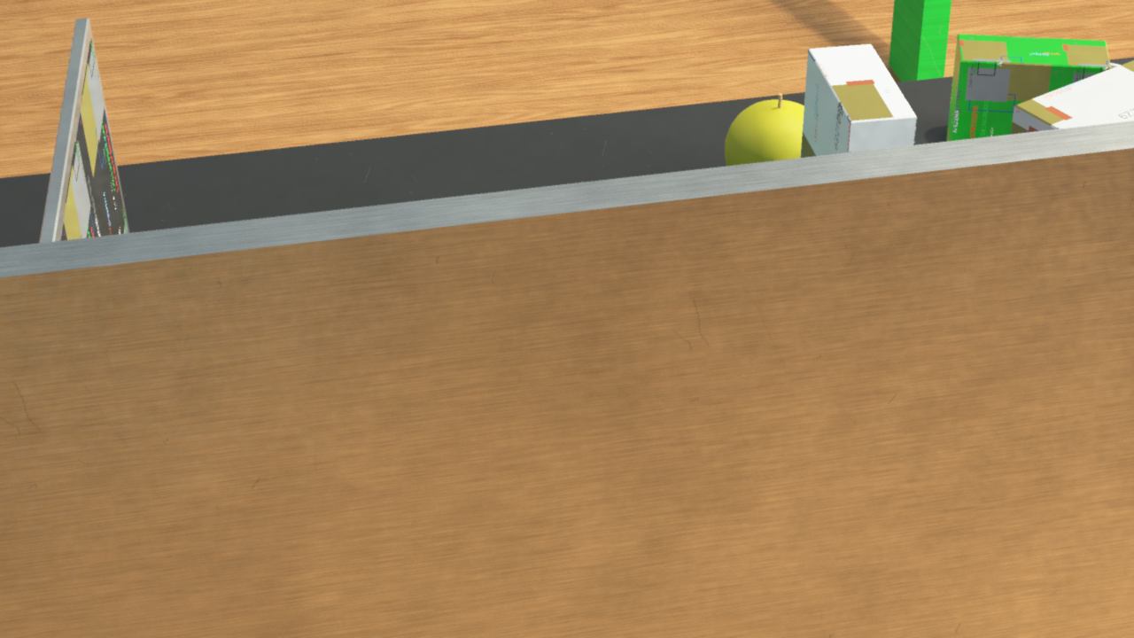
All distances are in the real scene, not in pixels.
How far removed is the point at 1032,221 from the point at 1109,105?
41.2 centimetres

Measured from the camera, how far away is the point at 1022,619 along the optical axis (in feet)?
3.861

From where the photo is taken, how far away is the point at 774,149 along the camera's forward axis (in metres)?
1.872

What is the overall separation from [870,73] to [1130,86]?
9.35 inches

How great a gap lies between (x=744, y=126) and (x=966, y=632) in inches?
29.94

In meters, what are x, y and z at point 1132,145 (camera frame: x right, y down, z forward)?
(0.214, -0.065, 1.062)

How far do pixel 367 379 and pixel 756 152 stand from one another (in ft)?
2.884

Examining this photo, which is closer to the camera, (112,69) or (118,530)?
(118,530)

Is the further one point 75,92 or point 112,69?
point 112,69

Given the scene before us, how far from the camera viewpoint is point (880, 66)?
1.693 m

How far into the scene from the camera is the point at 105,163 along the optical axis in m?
1.647

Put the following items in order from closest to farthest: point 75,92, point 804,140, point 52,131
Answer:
point 75,92, point 804,140, point 52,131

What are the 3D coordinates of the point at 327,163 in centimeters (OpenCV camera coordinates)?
(-16.6, -10.8, 194.8)

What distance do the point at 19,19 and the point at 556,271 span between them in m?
2.604

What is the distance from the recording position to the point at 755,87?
3395 millimetres

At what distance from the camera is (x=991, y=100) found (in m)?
1.736

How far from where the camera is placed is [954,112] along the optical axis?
174.4cm

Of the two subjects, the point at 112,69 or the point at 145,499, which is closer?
the point at 145,499

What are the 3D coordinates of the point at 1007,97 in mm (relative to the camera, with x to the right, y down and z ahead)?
(272, -137, 1734)

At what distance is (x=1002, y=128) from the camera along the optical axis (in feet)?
5.727

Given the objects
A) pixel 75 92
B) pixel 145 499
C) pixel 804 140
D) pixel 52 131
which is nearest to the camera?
pixel 145 499

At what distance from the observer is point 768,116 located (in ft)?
6.175

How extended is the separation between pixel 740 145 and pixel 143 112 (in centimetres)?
156.4
